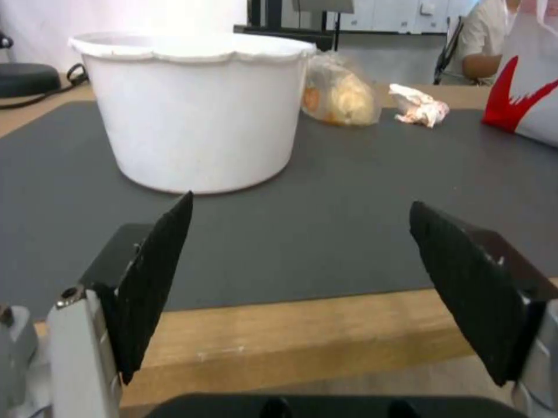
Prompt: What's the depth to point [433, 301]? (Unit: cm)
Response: Estimated at 18 cm.

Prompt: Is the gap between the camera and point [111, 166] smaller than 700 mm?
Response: yep

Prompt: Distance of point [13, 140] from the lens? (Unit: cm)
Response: It's 33 cm away.

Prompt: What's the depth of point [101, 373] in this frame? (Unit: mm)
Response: It's 61 mm away.

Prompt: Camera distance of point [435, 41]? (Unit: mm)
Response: That's 3097 mm.

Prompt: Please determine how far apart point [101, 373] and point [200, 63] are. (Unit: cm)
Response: It comes to 18 cm.

